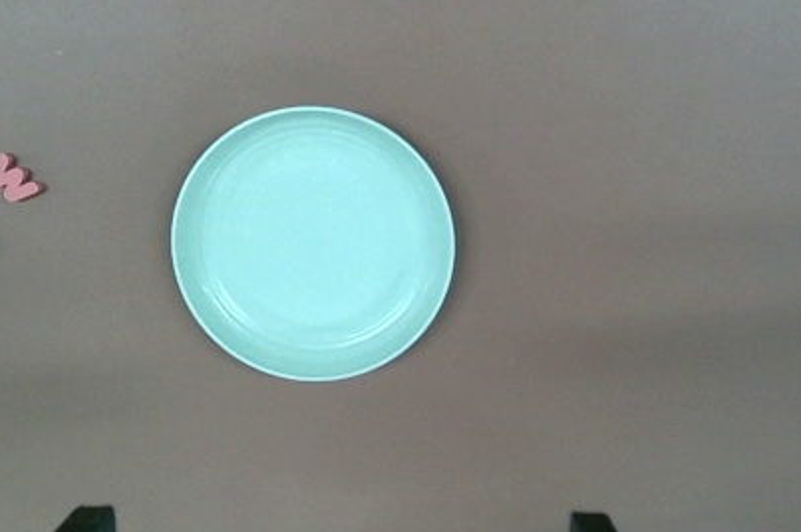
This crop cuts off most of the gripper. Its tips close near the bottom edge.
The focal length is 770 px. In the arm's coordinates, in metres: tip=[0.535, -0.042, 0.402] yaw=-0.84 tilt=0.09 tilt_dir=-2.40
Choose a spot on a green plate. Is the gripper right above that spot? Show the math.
Green plate: pixel (315, 243)
Spot straight below the gripper: (379, 219)
Offset right in the image ≈ -0.048 m
Offset up in the image ≈ -0.017 m
Image right, in the arm's axes = (cos(yaw), sin(yaw)) = (cos(-0.84), sin(-0.84)) = (0.667, -0.745)
Image up, in the arm's axes = (-sin(yaw), cos(yaw)) = (0.745, 0.667)
Move = offset right * image right + offset up * image up = -0.048 * (0.667, -0.745) + (-0.017) * (0.745, 0.667) = (-0.045, 0.024) m
Target = tip + move = (0.535, -0.042) + (-0.045, 0.024) = (0.490, -0.018) m
Length of the move = sqrt((-0.045)^2 + 0.024^2) = 0.051 m
Lined up (within 0.02 m)? 0.051 >= 0.02, so no
